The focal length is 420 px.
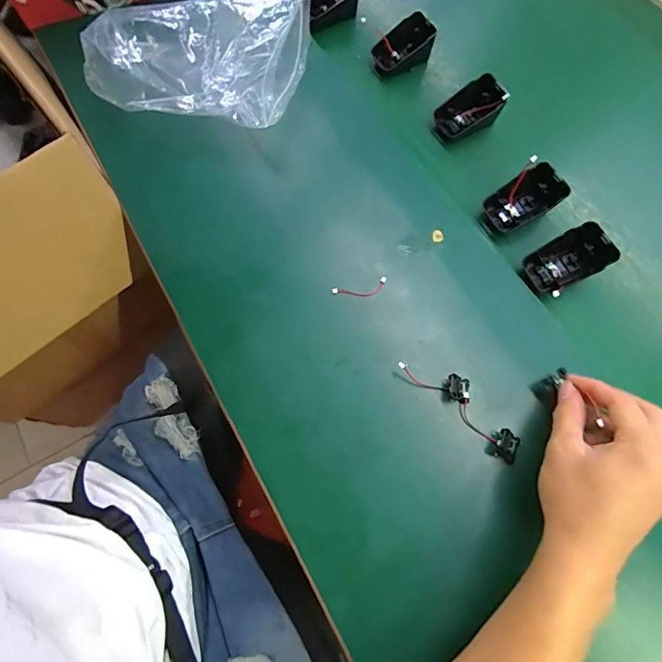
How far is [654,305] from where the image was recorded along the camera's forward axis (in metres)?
0.80

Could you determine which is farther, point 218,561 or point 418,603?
point 218,561

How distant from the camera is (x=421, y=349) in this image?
0.39 m

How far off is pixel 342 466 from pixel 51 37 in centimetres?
69.5

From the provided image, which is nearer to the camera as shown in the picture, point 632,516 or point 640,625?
point 632,516

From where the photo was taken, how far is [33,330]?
1.588 feet

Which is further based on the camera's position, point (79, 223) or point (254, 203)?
point (254, 203)

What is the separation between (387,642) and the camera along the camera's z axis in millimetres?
311

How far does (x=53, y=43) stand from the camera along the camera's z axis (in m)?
0.57

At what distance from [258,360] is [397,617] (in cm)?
22.7

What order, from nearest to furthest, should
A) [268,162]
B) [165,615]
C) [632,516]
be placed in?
[632,516], [165,615], [268,162]

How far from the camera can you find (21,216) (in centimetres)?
40.6

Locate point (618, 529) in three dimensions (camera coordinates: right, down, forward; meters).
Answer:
(0.175, 0.121, 0.272)

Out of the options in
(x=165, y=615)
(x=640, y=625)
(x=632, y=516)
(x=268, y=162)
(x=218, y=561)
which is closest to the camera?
(x=632, y=516)

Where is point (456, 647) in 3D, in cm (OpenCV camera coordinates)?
(8.5, 21.6, 29.9)

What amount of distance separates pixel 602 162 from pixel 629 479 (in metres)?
0.74

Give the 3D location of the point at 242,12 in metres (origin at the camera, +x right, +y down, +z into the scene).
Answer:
(-0.100, -0.357, 0.453)

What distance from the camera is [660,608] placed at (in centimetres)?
61.0

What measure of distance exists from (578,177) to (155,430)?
0.87 meters

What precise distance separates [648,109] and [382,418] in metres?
0.78

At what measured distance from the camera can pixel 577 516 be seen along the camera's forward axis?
0.929 feet

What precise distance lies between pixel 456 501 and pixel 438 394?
0.282 ft

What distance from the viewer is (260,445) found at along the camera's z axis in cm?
36.7
